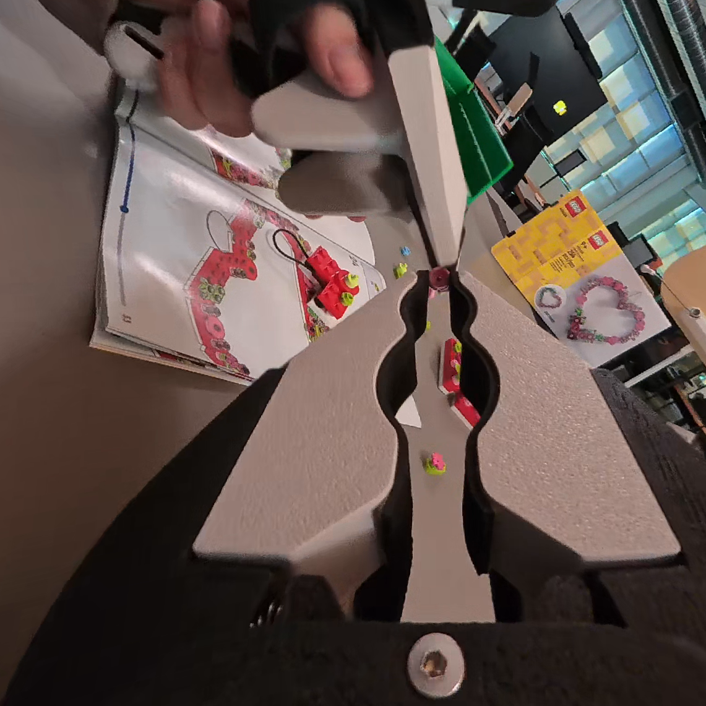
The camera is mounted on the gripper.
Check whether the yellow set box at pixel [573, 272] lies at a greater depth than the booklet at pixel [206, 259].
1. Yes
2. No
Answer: 1.
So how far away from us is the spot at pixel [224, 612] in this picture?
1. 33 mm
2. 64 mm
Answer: 2.
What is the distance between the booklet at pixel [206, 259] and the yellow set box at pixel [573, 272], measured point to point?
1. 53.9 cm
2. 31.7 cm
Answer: 1.
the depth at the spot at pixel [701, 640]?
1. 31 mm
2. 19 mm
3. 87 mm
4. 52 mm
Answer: 4.
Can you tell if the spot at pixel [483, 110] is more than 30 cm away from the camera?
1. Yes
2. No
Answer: 1.
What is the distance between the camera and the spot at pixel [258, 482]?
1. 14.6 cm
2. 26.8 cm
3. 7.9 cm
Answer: 3.
